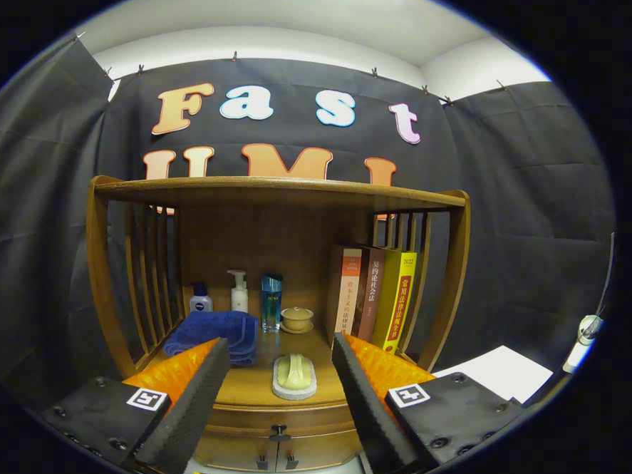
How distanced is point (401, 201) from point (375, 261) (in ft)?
0.644

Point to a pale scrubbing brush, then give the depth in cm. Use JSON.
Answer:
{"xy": [295, 376], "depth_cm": 32.3}

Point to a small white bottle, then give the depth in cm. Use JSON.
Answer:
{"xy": [201, 299], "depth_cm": 54.3}

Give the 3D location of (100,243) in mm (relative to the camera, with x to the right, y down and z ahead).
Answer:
(-305, 6, 227)

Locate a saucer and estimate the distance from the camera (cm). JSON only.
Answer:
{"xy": [297, 330], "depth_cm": 57.0}

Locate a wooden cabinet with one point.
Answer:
[277,196]

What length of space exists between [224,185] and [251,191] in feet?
0.172

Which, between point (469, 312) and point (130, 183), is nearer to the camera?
point (130, 183)

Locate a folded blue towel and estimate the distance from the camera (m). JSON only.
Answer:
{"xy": [214, 331], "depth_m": 0.416}

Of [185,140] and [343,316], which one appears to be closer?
[343,316]

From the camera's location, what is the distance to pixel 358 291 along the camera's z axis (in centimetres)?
53.2

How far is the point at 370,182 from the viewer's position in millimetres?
954

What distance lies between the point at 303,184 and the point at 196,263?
463 mm

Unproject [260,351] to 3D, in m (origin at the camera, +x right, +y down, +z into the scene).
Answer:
(-0.119, 0.304, 0.466)

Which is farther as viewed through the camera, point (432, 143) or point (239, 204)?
point (432, 143)

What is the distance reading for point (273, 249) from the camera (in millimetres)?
625

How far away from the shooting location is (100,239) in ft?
0.749

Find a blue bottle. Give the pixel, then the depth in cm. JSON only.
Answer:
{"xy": [271, 303], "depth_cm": 57.3}

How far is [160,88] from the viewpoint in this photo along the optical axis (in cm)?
71.9

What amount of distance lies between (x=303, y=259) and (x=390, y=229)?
253 millimetres

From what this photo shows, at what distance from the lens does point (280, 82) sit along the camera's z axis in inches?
34.22

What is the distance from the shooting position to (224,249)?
0.594 m

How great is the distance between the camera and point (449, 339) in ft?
3.495
